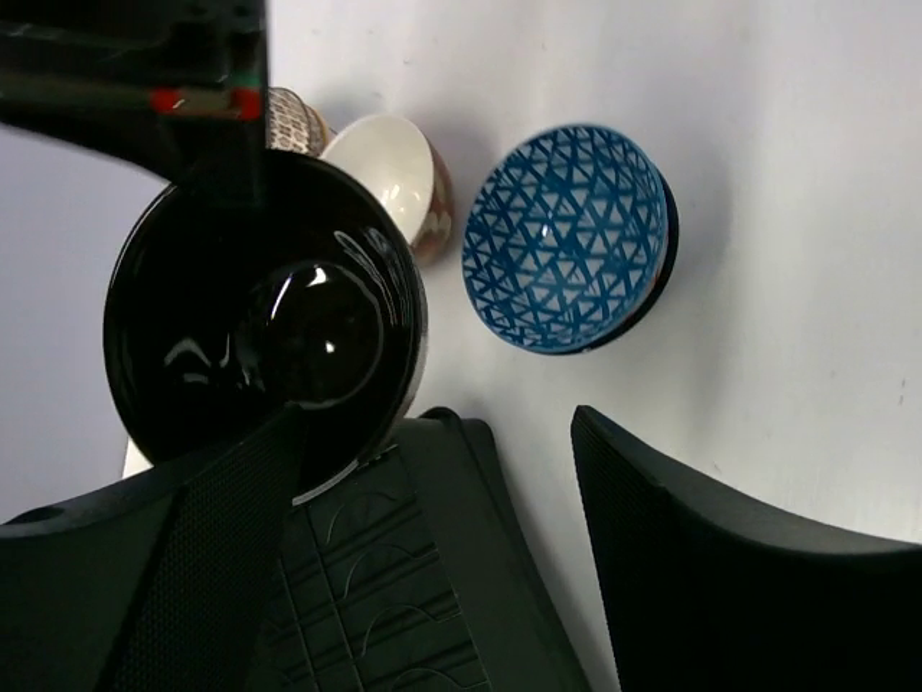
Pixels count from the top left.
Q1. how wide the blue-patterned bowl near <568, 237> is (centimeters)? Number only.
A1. 11.6

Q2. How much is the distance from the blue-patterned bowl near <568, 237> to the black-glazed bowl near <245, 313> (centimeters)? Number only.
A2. 19.6

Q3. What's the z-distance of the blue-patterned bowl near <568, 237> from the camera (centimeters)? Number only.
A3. 33.6

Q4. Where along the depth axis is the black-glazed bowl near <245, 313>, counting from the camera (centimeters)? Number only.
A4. 22.1

